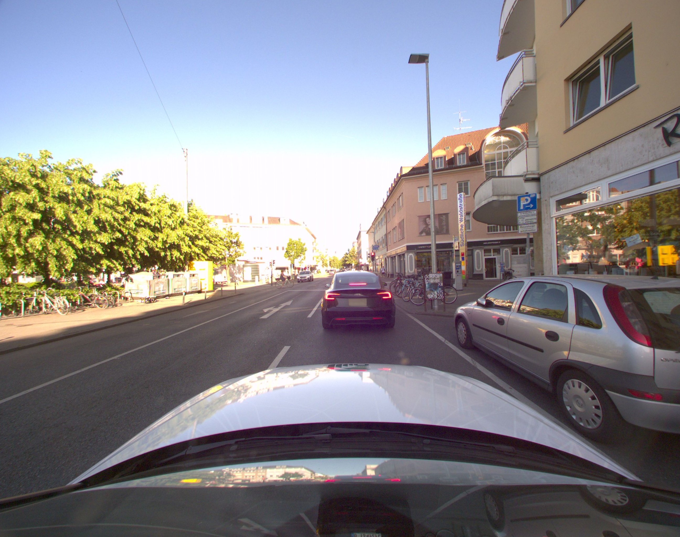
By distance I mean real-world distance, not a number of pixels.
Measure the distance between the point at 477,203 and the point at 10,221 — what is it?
17791mm

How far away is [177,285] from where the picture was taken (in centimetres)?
1633

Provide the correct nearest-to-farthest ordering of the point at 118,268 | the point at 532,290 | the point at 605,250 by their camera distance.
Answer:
the point at 532,290 → the point at 605,250 → the point at 118,268

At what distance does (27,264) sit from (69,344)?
713cm

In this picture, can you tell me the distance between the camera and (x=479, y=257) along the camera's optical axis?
2480 cm

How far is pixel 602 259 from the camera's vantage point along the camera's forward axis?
22.5ft

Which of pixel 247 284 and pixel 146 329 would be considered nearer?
pixel 146 329

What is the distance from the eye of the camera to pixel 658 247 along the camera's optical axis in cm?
564

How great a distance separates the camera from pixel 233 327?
7.00m

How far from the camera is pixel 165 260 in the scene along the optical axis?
18273mm

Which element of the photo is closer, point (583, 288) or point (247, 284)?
point (583, 288)

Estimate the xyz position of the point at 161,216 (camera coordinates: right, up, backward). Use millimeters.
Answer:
(-11592, 3123, -16072)

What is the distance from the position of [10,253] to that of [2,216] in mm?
1384

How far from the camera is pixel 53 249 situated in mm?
10000

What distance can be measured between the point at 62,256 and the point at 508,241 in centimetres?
3042

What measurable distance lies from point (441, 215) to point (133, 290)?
83.7 ft

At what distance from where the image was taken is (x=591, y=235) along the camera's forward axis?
27.0ft

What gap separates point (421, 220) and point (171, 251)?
22.3 m

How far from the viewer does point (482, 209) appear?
10.3m

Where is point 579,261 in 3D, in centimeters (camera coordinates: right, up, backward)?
(679, 17, -737)

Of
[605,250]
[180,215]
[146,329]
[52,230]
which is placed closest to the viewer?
[146,329]

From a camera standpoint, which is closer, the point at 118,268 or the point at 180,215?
the point at 118,268

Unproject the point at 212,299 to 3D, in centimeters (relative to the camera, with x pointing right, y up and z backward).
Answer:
(-803, -192, -1546)
